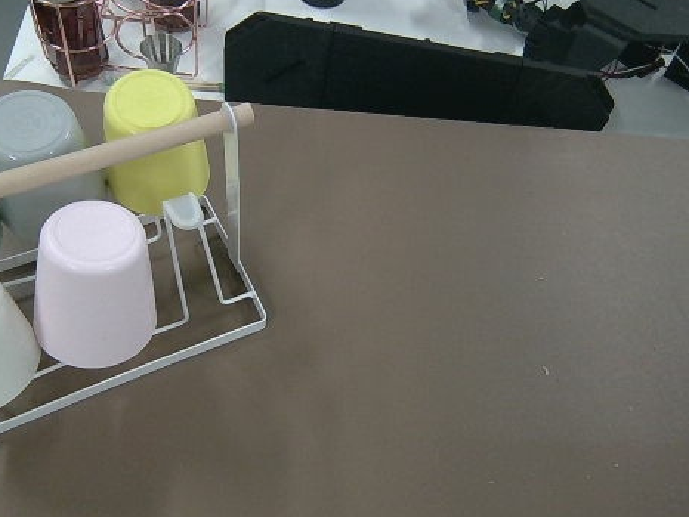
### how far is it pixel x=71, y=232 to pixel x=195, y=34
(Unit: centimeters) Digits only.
49.0

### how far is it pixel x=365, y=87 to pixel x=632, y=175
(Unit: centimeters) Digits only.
27.3

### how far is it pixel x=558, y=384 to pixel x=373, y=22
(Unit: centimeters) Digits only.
55.3

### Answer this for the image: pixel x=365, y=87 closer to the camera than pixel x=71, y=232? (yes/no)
No.

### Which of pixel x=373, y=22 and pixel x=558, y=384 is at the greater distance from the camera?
pixel x=373, y=22

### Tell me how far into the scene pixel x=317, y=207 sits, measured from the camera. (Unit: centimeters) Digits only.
60.5

